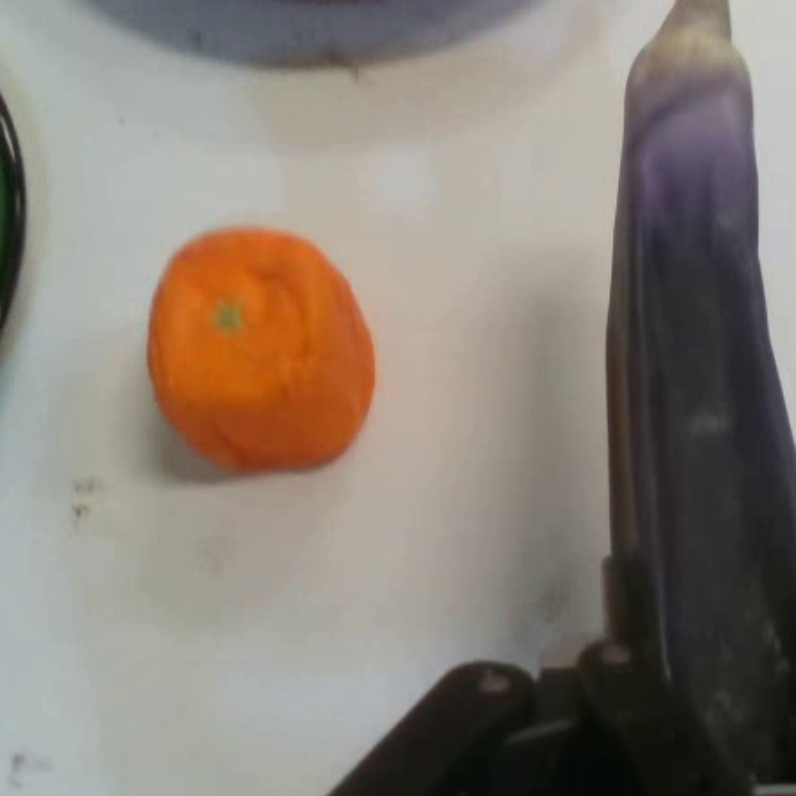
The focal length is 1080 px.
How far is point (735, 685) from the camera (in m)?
0.162
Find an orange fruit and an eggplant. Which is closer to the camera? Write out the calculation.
Orange fruit: pixel (262, 350), depth ≈ 27.9 cm
Eggplant: pixel (703, 415), depth ≈ 17.5 cm
Comparison: 17.5 < 27.9
Closer to the camera: eggplant
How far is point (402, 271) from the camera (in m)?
0.340
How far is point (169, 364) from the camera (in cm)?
27.7
